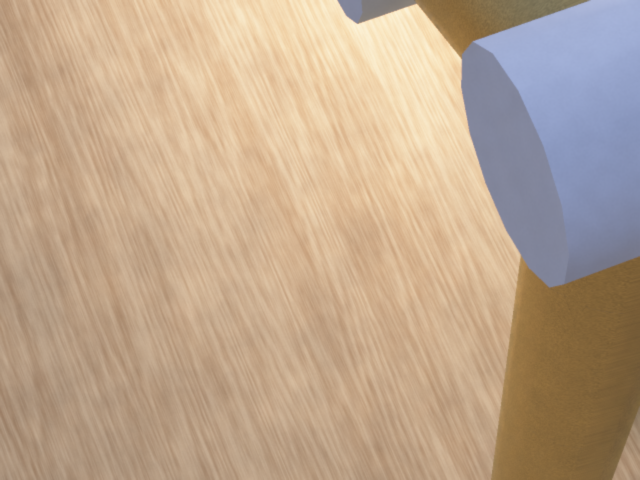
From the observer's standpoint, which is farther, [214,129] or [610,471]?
[214,129]

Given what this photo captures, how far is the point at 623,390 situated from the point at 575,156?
0.632 ft

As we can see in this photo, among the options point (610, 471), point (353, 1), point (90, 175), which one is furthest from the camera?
point (90, 175)

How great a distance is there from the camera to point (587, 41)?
0.402m

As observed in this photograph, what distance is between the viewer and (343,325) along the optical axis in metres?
1.114

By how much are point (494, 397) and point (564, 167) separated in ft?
2.377

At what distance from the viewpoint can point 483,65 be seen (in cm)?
41.9

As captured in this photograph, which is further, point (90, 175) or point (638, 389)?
point (90, 175)

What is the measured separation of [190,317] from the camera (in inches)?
43.93

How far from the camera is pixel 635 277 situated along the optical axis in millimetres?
461

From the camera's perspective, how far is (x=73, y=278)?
1126 mm

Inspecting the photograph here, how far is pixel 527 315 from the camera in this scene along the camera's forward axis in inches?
20.95

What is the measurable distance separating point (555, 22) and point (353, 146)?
747 mm

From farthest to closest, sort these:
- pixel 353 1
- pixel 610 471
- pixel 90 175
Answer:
pixel 90 175 > pixel 610 471 > pixel 353 1

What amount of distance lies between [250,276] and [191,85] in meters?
0.177

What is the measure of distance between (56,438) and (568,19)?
2.497 ft

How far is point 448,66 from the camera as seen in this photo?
118.3 cm

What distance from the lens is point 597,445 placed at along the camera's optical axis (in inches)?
24.03

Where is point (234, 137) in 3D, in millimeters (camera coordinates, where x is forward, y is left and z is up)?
(1163, 72, 86)

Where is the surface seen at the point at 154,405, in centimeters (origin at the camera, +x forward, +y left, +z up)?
(109.4, 13.1, -13.1)

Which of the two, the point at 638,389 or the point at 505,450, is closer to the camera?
the point at 638,389

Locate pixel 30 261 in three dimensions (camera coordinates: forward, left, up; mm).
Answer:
(1130, 236, -18)

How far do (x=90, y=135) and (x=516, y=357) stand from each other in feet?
2.178
